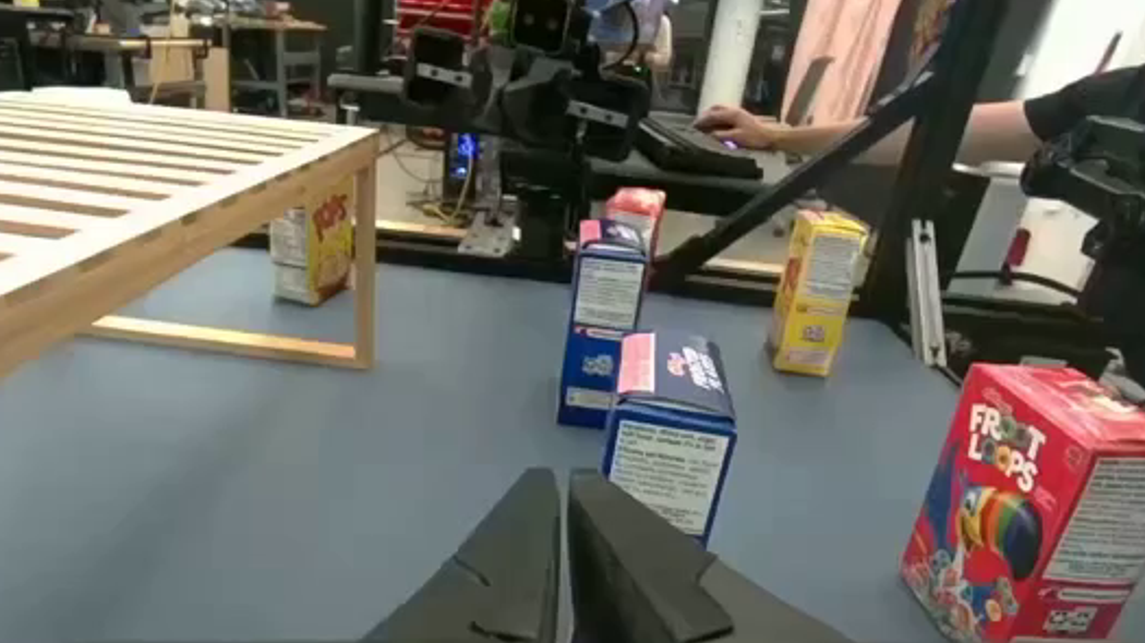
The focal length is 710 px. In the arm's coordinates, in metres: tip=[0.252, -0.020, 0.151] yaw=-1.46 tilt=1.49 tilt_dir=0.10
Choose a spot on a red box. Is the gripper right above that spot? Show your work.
Red box: pixel (1063, 476)
Where the gripper would land: below the image
Error right in the image ≈ 0.208 m
Error up in the image ≈ 0.130 m
Image right, in the arm's axes = (cos(yaw), sin(yaw)) = (cos(-1.46), sin(-1.46)) = (0.111, -0.994)
Image up, in the arm's axes = (-sin(yaw), cos(yaw)) = (0.994, 0.111)
Move = error right × image right + error up × image up = 0.208 × (0.111, -0.994) + 0.130 × (0.994, 0.111) = (0.152, -0.192) m
Target = tip + move = (0.252, -0.020) + (0.152, -0.192) = (0.404, -0.212) m
Length of the move = √(0.152² + (-0.192)²) = 0.245 m
Lined up (within 0.02 m)? 0.245 ≥ 0.02, so no
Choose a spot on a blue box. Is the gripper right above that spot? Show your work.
Blue box: pixel (611, 258)
Where the gripper would land: below the image
Error right in the image ≈ 0.061 m
Error up in the image ≈ 0.317 m
Image right, in the arm's axes = (cos(yaw), sin(yaw)) = (cos(-1.46), sin(-1.46)) = (0.111, -0.994)
Image up, in the arm's axes = (-sin(yaw), cos(yaw)) = (0.994, 0.111)
Move = error right × image right + error up × image up = 0.061 × (0.111, -0.994) + 0.317 × (0.994, 0.111) = (0.322, -0.025) m
Target = tip + move = (0.252, -0.020) + (0.322, -0.025) = (0.574, -0.045) m
Length of the move = √(0.322² + (-0.025)²) = 0.323 m
Lined up (within 0.02 m)? 0.323 ≥ 0.02, so no
